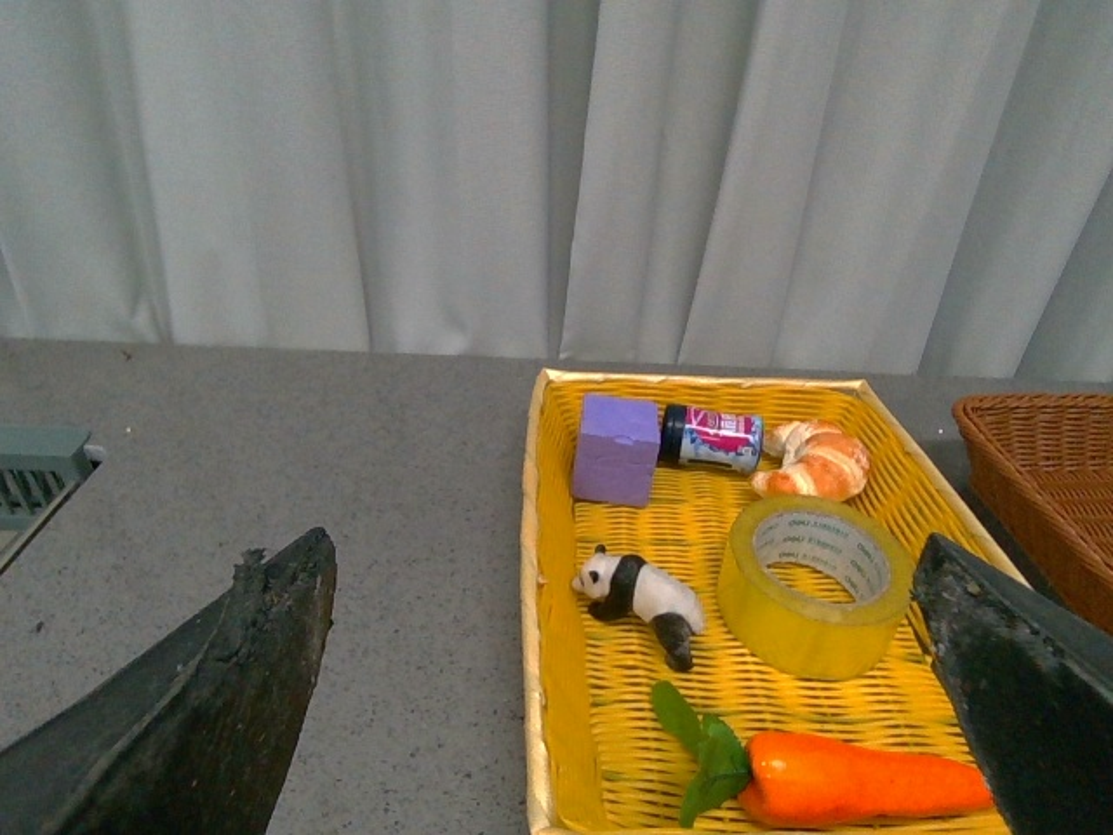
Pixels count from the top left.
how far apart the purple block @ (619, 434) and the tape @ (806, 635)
It's about 0.183 m.
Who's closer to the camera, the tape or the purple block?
The tape is in front.
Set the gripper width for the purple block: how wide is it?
roughly 0.056 m
